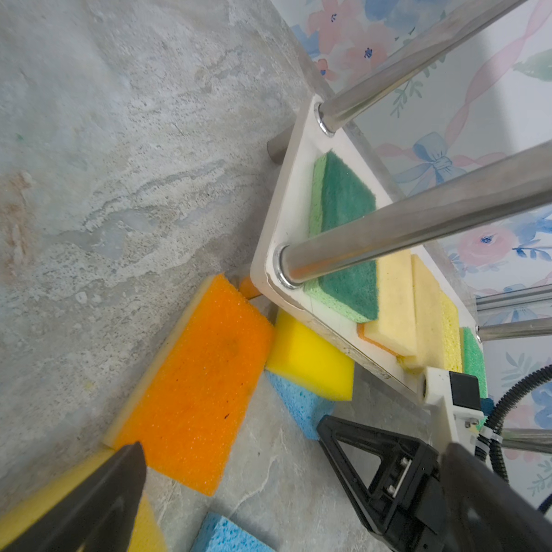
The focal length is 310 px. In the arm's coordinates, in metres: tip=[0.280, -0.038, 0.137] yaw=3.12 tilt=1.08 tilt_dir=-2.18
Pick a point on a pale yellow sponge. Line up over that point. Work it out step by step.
Pale yellow sponge: pixel (306, 361)
Where the gripper would land: (127, 438)
Gap right in the picture ~ 0.113 m
Gap up in the picture ~ 0.046 m
Picture right, in the arm's axes = (cos(yaw), sin(yaw)) = (cos(3.12), sin(3.12)) = (-1.000, 0.022)
Picture up, in the arm's axes = (-sin(yaw), cos(yaw)) = (-0.022, -1.000)
Move = gap right * picture right + gap up * picture up = 0.113 * (-1.000, 0.022) + 0.046 * (-0.022, -1.000) = (-0.114, -0.044) m
Target = tip + move = (0.280, -0.038) + (-0.114, -0.044) = (0.166, -0.082) m
Length of the move = sqrt((-0.114)**2 + (-0.044)**2) = 0.122 m
Lined up already (within 0.02 m)? 0.122 >= 0.02, so no
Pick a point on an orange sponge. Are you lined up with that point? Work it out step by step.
Orange sponge: pixel (184, 411)
Where the gripper would land: (127, 438)
Gap right in the picture ~ 0.024 m
Gap up in the picture ~ 0.014 m
Picture right, in the arm's axes = (cos(yaw), sin(yaw)) = (cos(3.12), sin(3.12)) = (-1.000, 0.022)
Picture up, in the arm's axes = (-sin(yaw), cos(yaw)) = (-0.022, -1.000)
Move = gap right * picture right + gap up * picture up = 0.024 * (-1.000, 0.022) + 0.014 * (-0.022, -1.000) = (-0.024, -0.013) m
Target = tip + move = (0.280, -0.038) + (-0.024, -0.013) = (0.256, -0.051) m
Length of the move = sqrt((-0.024)**2 + (-0.013)**2) = 0.027 m
Lined up (within 0.02 m)? 0.027 >= 0.02, so no
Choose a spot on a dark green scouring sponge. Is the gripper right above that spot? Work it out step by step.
Dark green scouring sponge: pixel (343, 200)
Where the gripper would land: (127, 438)
Gap right in the picture ~ 0.104 m
Gap up in the picture ~ 0.158 m
Picture right, in the arm's axes = (cos(yaw), sin(yaw)) = (cos(3.12), sin(3.12)) = (-1.000, 0.022)
Picture up, in the arm's axes = (-sin(yaw), cos(yaw)) = (-0.022, -1.000)
Move = gap right * picture right + gap up * picture up = 0.104 * (-1.000, 0.022) + 0.158 * (-0.022, -1.000) = (-0.107, -0.156) m
Target = tip + move = (0.280, -0.038) + (-0.107, -0.156) = (0.173, -0.194) m
Length of the move = sqrt((-0.107)**2 + (-0.156)**2) = 0.189 m
Lined up (within 0.02 m)? 0.189 >= 0.02, so no
